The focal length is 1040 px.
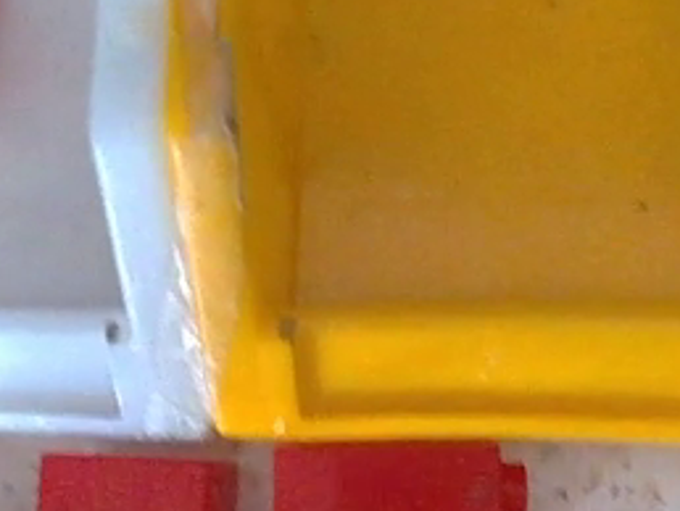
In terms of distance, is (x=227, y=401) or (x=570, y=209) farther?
(x=570, y=209)

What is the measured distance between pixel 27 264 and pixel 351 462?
0.287 ft

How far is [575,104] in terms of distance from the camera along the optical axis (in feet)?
0.708

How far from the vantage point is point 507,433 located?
174 mm

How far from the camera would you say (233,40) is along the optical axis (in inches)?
5.62

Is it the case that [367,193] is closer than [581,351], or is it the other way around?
[581,351]

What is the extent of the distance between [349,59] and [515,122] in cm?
3.6

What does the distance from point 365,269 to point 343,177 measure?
20mm

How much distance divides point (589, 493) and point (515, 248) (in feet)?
0.163

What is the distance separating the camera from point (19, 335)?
17.2cm

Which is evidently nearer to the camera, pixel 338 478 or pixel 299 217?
pixel 338 478

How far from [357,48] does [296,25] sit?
0.018 metres

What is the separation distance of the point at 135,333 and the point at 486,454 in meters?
0.062

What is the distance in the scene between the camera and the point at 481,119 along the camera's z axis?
0.216 m

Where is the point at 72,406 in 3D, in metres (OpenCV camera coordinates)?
(-0.048, 0.027, 0.179)

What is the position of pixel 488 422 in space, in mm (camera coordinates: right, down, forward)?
(24, 28, 173)

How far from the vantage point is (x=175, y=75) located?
14.1 cm

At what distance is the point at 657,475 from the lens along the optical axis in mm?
203

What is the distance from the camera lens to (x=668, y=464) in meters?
0.204

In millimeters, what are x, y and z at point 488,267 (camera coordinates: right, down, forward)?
(29, 3, 210)

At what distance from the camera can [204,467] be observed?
17.8 cm
